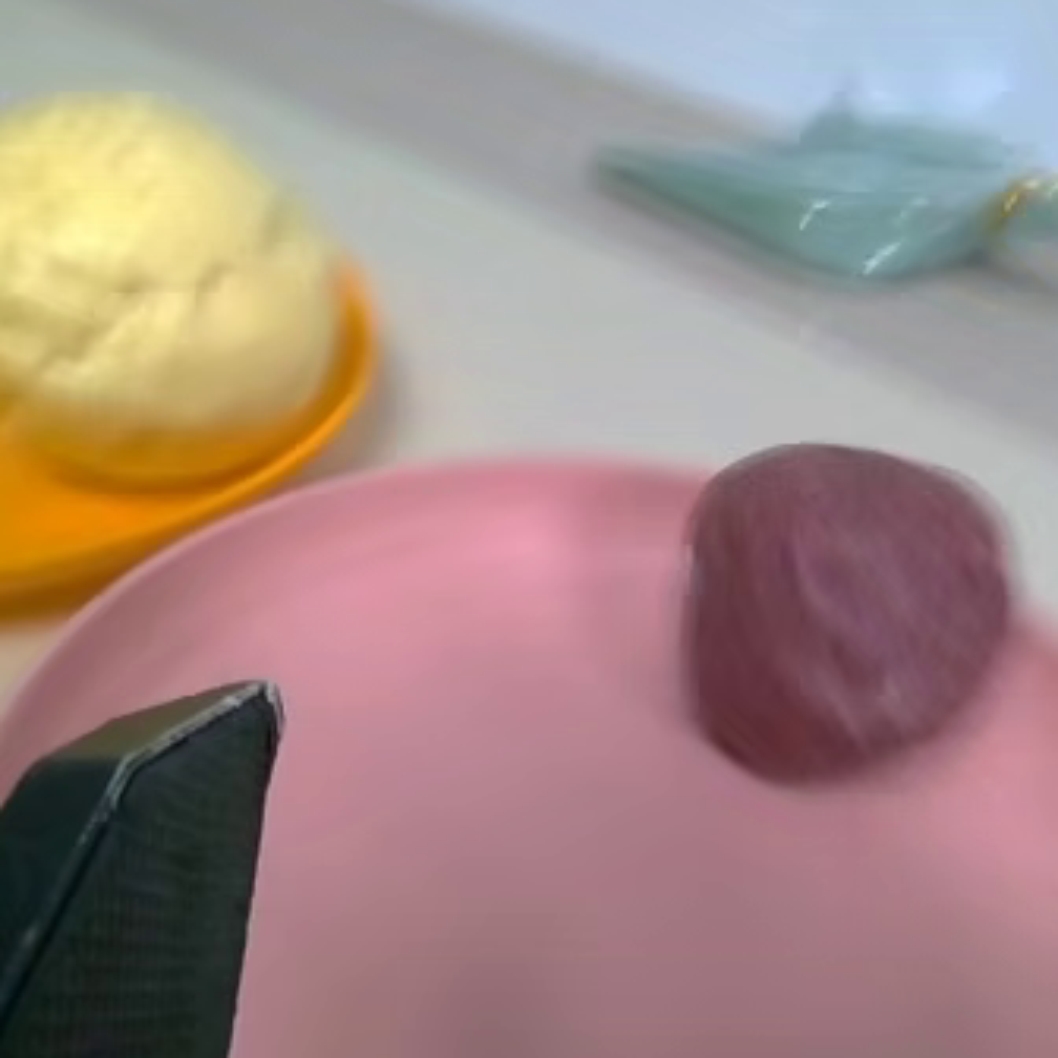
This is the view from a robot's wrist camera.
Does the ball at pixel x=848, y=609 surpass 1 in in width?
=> Yes.
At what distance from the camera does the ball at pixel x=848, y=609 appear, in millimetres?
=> Maybe 195 mm.
